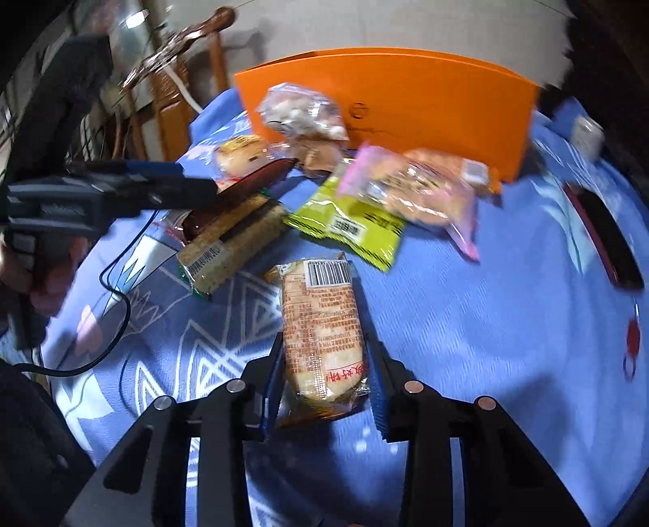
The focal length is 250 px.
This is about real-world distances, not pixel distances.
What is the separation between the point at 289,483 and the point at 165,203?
0.149 metres

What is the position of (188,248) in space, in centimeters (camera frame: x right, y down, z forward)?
(-10.6, -2.1, 17.1)

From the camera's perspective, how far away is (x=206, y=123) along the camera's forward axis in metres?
0.464

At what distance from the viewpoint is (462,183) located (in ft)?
0.548

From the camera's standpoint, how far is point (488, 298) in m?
0.132

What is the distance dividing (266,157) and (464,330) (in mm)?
248

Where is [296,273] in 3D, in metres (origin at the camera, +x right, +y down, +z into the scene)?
(-0.016, -0.001, 0.134)

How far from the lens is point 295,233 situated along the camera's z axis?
194 millimetres

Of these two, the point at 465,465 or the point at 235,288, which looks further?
the point at 235,288

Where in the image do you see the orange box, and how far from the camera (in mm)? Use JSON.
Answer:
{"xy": [426, 97], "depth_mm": 174}

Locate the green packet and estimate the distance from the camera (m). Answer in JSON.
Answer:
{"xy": [349, 223], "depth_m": 0.172}

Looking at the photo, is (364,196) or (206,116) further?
(206,116)

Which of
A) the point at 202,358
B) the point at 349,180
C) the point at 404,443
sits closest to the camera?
the point at 404,443

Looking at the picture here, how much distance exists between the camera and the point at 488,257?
15.0cm

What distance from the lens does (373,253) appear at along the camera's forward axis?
16.2cm

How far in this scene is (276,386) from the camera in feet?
0.276

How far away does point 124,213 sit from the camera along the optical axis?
0.078 metres

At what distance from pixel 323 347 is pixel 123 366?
0.164 metres

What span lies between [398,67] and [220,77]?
1.668ft
